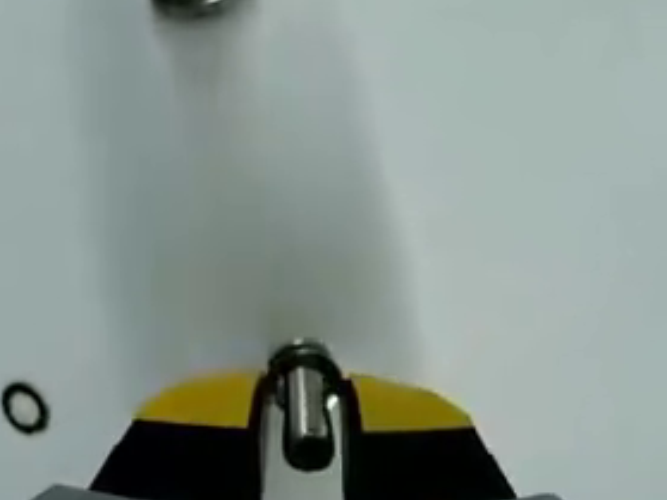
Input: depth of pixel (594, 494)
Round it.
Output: 0.15 metres.
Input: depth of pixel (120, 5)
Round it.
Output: 0.14 metres.
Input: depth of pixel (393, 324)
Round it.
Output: 0.15 metres.
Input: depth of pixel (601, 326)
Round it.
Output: 0.15 metres.
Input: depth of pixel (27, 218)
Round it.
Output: 0.14 metres.
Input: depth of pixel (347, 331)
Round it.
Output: 0.14 metres.
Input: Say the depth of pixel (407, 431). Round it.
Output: 0.09 metres.
